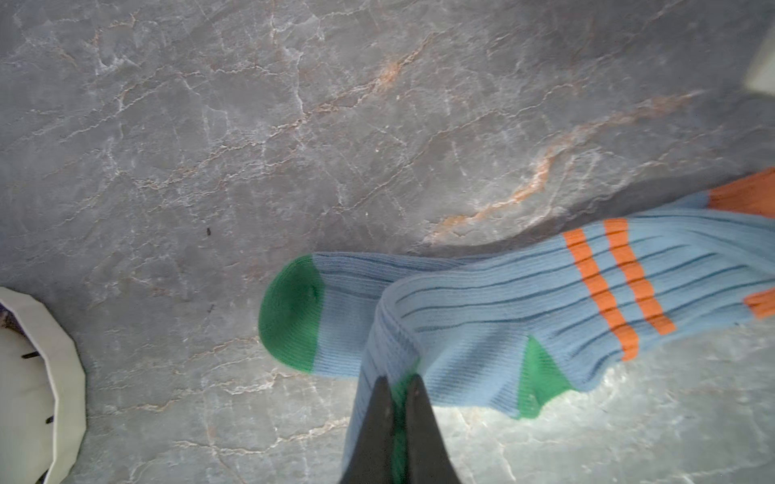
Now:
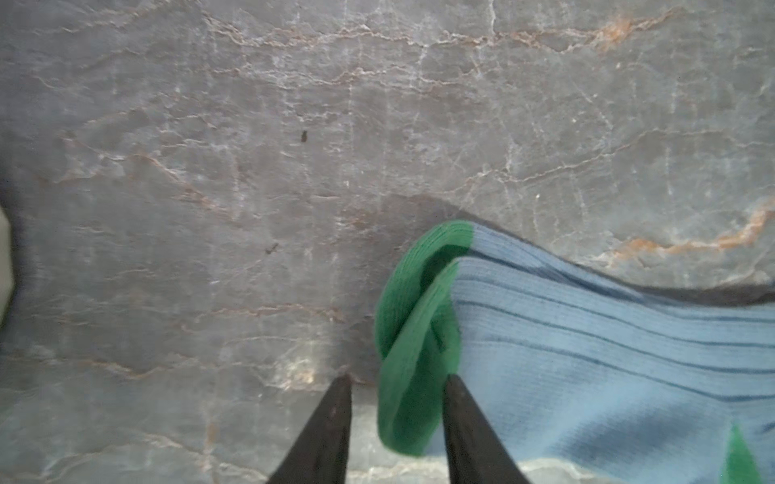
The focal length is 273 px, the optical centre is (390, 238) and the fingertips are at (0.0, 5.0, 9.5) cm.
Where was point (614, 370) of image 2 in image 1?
[447, 329]
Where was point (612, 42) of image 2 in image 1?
[388, 83]
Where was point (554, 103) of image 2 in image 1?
[359, 144]
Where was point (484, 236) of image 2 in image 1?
[322, 259]
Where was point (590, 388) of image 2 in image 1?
[434, 348]
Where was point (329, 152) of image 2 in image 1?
[226, 236]
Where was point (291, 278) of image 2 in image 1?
[227, 323]
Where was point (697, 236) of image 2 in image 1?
[495, 198]
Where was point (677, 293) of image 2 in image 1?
[492, 247]
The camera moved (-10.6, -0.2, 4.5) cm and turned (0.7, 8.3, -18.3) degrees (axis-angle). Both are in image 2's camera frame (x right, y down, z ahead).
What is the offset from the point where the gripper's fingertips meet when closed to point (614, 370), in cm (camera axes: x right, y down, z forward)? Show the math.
Match in image 1: (447, 329)
Lens distortion: small
Corrected for the turn = (447, 329) rotated by (-0.7, -8.3, 18.3) degrees = (376, 339)
Disparity in x = 376 - 614 = -238 px
Pixels from centre = 376 - 390 = -14 px
Depth = (focal length · move right - pixels from centre · move ahead) / disparity = (273 · (-10.6) - (-14) · 4.5) / (-238) = (-2893.8 - (-63)) / (-238) = -2830.8 / (-238) = 11.9 cm
Right of the camera ≈ 9.8 cm
Down from the camera ≈ 5.4 cm
Offset = (right, down, depth) - fingertips = (9.8, 5.4, 11.9) - (0.0, 5.0, 9.5) = (9.8, 0.4, 2.4) cm
Would the fingertips close on that exact spot? no
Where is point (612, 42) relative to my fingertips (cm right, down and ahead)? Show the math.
Match in image 1: (388, 83)
Lens distortion: small
Corrected for the turn = (388, 83) rotated by (-0.7, -8.3, 18.3) degrees = (397, 88)
Disparity in x = 397 - 612 = -215 px
Pixels from centre = 397 - 390 = 7 px
Depth = (focal length · move right - pixels from centre · move ahead) / disparity = (273 · (-10.6) - 7 · 4.5) / (-215) = (-2893.8 - 31.5) / (-215) = -2925.3 / (-215) = 13.6 cm
Right of the camera ≈ 11.1 cm
Down from the camera ≈ -9.2 cm
Offset = (right, down, depth) - fingertips = (11.1, -9.2, 13.6) - (0.0, 5.0, 9.5) = (11.1, -14.2, 4.1) cm
Would the fingertips close on that exact spot? no
